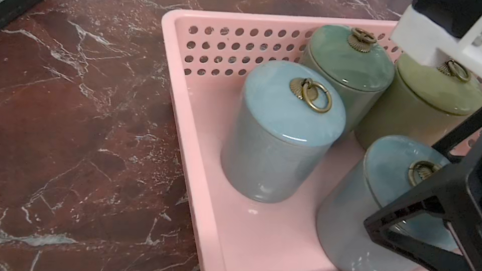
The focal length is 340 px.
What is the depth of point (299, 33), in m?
0.34
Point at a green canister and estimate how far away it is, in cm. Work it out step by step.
Position in the image: (345, 55)
Edges: (324, 25), (372, 104)
Size in the image = sqrt((372 - 324)^2 + (104 - 25)^2) = 92 px
Real size ≈ 7.9 cm
Distance = focal length * real size / size in the image = 340 * 7.9 / 92 = 29.2 cm
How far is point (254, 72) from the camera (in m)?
0.26
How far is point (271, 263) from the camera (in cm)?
26.7
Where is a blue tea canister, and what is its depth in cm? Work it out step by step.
Position in the image: (288, 126)
Edges: (241, 102), (318, 163)
Size in the image = sqrt((318 - 241)^2 + (163 - 102)^2) = 98 px
Real size ≈ 7.1 cm
Distance = focal length * real size / size in the image = 340 * 7.1 / 98 = 24.6 cm
